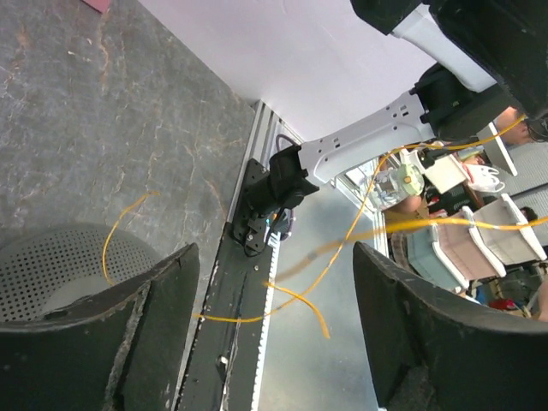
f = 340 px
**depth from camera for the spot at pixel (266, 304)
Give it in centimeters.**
57.1

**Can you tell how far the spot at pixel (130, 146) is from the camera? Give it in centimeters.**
49.2

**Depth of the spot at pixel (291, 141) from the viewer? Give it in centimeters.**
82.5

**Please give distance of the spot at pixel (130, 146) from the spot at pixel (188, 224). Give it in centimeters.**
14.3

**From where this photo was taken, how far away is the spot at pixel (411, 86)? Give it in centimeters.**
78.6

